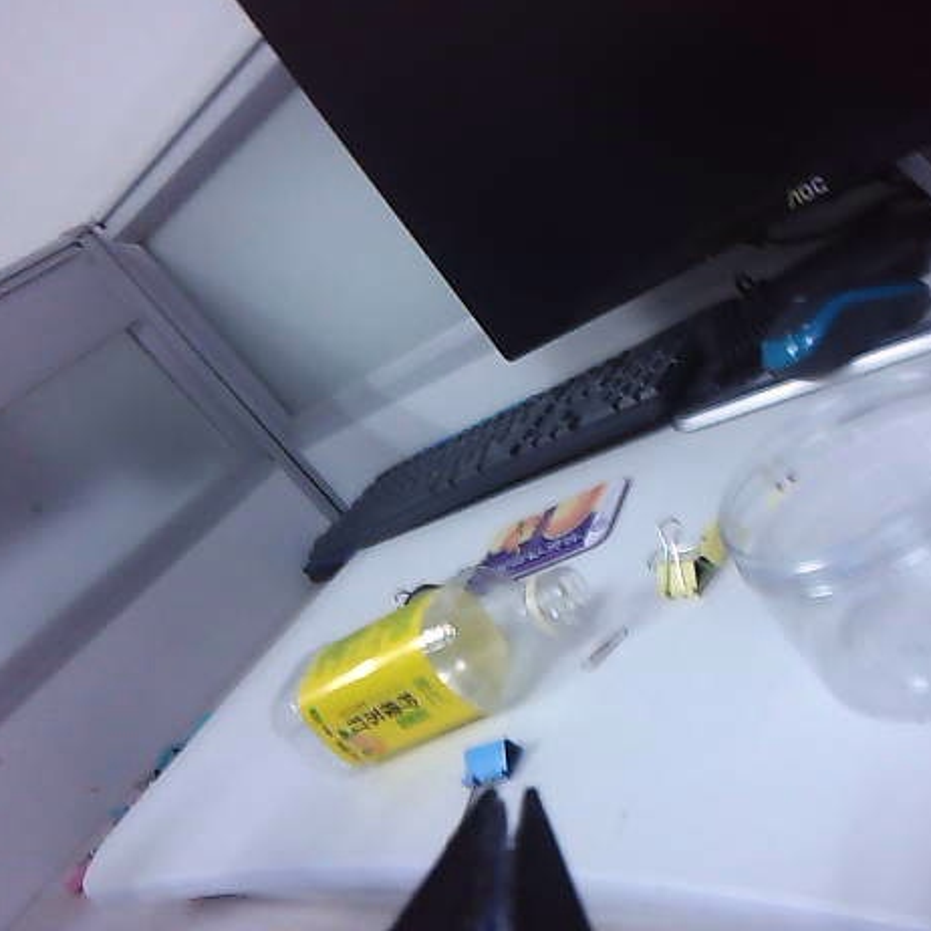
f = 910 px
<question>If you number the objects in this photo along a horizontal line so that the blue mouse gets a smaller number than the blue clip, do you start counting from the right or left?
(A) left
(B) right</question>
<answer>B</answer>
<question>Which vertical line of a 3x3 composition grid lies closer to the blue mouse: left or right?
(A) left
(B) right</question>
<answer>B</answer>
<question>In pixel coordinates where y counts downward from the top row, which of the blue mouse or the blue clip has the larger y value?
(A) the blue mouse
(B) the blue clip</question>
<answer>B</answer>
